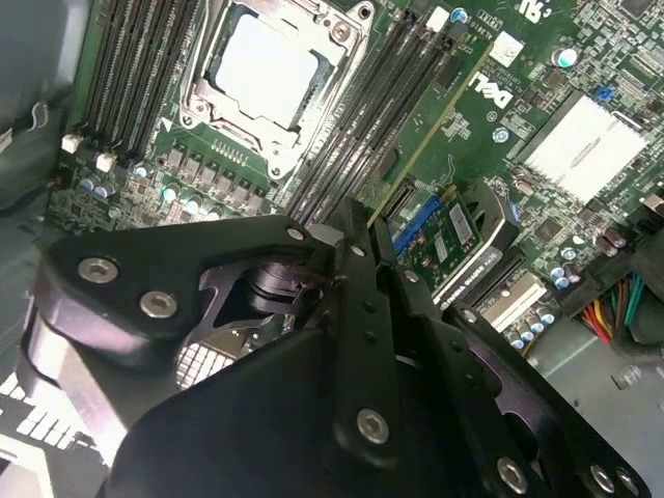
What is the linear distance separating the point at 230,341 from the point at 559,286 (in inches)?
8.40

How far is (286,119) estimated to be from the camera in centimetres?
21.7

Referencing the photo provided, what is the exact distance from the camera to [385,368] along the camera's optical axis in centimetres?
7.8

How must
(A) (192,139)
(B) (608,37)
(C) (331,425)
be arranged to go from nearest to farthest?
(C) (331,425) < (B) (608,37) < (A) (192,139)

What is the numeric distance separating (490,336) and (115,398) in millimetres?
95

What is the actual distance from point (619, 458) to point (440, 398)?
45mm

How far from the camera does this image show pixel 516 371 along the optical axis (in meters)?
0.105

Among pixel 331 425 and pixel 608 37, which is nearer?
pixel 331 425

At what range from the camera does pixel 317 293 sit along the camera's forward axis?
11.7cm

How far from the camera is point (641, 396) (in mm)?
204

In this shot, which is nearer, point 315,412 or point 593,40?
point 315,412

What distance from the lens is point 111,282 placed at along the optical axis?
0.072 metres

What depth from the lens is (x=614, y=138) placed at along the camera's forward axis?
200mm

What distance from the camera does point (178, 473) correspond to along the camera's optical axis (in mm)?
53

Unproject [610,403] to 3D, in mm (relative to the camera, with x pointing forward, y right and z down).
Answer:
(217, 149, 84)

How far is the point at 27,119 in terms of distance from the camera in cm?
20.9

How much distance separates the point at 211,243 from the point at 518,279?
22.1 centimetres

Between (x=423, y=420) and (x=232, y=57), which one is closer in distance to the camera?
(x=423, y=420)

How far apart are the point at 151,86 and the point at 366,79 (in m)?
0.114

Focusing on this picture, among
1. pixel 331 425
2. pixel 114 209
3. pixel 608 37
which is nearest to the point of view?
pixel 331 425

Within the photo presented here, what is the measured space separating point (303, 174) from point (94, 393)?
185 mm

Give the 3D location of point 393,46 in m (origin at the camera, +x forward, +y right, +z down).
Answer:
(0.198, 0.031, -0.097)

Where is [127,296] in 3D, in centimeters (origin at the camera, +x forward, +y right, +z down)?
(7.1, -3.5, 0.9)
